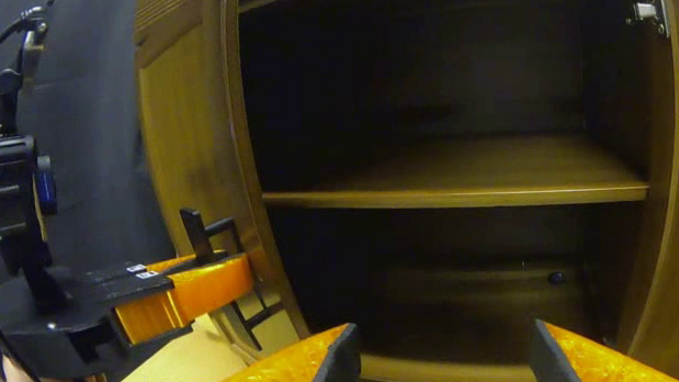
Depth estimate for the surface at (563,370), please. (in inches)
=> 3 inches or so.
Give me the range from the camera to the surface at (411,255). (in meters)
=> Roughly 0.70 meters.
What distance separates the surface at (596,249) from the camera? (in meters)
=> That's 0.40 meters.
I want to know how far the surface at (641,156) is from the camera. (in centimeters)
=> Roughly 21 centimeters from the viewpoint.
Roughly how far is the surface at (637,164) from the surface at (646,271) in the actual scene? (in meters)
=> That's roughly 0.11 meters.
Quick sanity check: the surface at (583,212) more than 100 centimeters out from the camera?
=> No
